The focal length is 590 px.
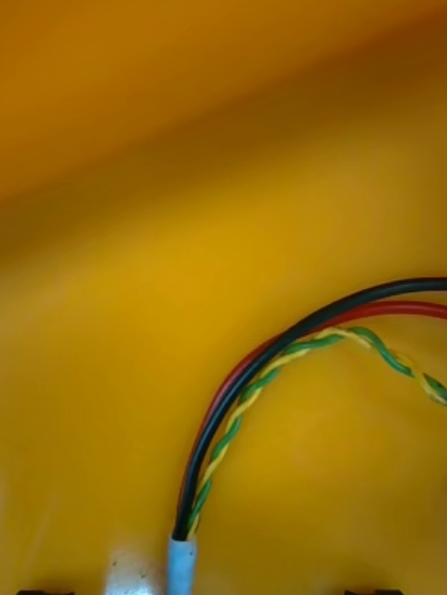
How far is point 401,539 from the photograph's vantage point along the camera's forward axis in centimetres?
9.6

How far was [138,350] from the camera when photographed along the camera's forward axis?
0.088m

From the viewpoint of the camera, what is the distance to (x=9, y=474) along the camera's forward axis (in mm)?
92

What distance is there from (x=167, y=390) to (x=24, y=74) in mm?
50

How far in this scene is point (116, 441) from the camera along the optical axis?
91 mm

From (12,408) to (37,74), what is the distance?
0.049 m

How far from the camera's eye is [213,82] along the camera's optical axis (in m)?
0.081

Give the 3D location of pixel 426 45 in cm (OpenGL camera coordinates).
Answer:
(2.7, 3.4, -8.0)

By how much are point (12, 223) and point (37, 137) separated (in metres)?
0.013

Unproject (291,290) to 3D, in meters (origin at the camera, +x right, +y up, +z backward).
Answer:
(0.010, 0.001, -0.086)

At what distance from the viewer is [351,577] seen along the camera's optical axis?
9.8 cm

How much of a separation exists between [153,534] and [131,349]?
32 mm

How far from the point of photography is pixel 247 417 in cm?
9.1

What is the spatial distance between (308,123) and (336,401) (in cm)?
4.1

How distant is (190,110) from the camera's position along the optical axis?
0.082 metres

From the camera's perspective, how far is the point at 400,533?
96 mm

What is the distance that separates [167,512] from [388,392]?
0.040m

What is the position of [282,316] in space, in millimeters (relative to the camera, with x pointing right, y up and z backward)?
(9, -3, -87)
